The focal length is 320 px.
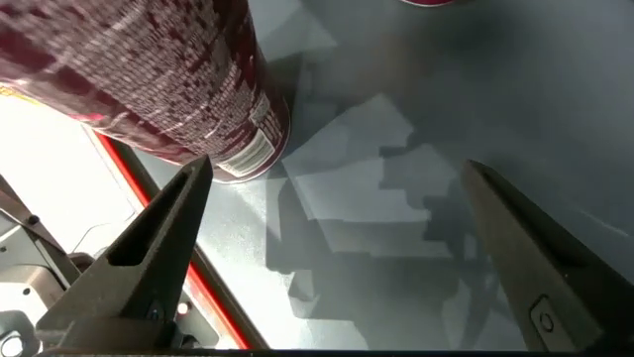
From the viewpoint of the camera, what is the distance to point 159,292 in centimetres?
7.8

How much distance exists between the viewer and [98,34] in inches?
2.60

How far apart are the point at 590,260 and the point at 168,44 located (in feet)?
0.371

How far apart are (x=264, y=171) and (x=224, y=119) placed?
0.077 m

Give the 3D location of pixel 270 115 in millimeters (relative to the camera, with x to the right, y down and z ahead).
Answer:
(-21, -30, 155)

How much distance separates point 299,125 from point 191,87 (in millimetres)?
108

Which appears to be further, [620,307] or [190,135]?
[190,135]

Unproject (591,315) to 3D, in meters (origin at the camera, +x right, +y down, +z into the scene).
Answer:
(0.054, 0.027, 0.063)

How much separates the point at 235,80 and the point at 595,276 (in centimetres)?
11.2

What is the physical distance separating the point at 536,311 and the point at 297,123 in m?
0.154

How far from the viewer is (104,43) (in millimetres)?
68

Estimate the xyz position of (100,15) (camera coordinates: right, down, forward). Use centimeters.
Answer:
(-4.2, -3.2, 6.3)

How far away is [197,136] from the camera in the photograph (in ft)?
0.388

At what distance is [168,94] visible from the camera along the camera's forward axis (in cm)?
9.2

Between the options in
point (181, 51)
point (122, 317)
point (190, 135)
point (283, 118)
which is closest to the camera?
point (122, 317)

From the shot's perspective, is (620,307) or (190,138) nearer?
(620,307)

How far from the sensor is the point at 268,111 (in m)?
0.150

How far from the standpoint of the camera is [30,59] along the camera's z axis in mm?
64

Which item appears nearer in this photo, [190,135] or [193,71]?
[193,71]

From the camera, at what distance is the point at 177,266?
0.293 ft

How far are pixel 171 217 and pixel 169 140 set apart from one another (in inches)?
1.51

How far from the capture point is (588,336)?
0.063 m

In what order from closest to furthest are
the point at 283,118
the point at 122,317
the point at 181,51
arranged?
the point at 122,317 < the point at 181,51 < the point at 283,118
